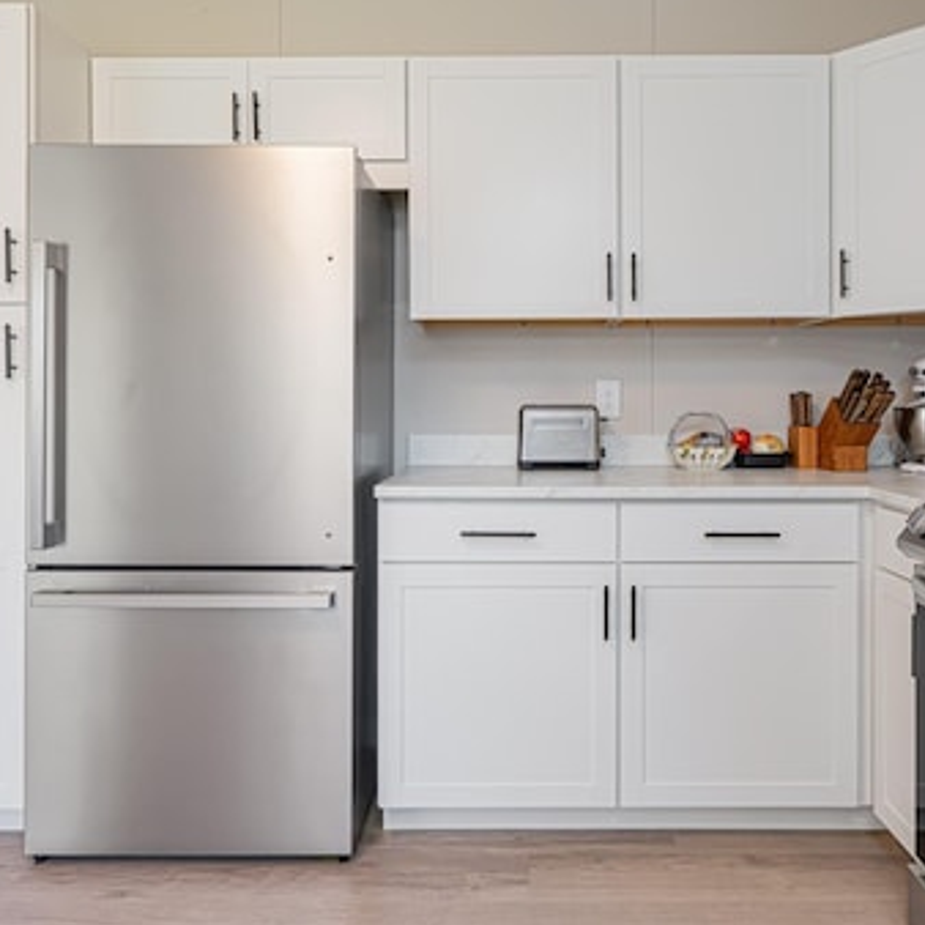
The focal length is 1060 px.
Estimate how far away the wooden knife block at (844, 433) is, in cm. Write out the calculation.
Edges: (837, 400), (837, 472)
True size ≈ 21.6 cm
Apparent size = 472 - 400 = 72 px
Depth = focal length × true size / apparent size = 1060 × 21.6 / 72 = 318.0 cm
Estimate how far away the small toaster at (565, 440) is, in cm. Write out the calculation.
Edges: (516, 437), (602, 437)
True size ≈ 25.9 cm
Apparent size = 602 - 516 = 86 px
Depth = focal length × true size / apparent size = 1060 × 25.9 / 86 = 319.2 cm
